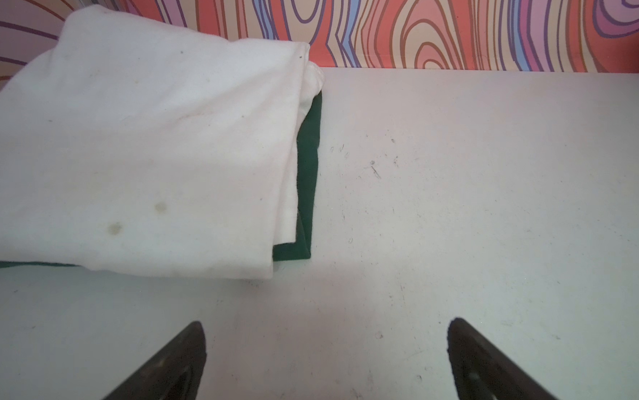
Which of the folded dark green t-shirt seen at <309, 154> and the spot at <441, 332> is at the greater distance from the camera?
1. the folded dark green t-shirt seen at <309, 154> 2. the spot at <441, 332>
1

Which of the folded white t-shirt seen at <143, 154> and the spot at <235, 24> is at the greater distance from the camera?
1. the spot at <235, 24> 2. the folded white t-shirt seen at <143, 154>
1

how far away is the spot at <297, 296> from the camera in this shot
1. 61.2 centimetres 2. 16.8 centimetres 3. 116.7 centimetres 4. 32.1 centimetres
2

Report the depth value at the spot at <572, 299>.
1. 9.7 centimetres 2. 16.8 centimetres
2

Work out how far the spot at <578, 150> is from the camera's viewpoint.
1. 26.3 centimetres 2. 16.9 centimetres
1

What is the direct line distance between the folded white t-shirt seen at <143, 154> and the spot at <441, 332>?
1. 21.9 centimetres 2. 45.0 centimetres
1

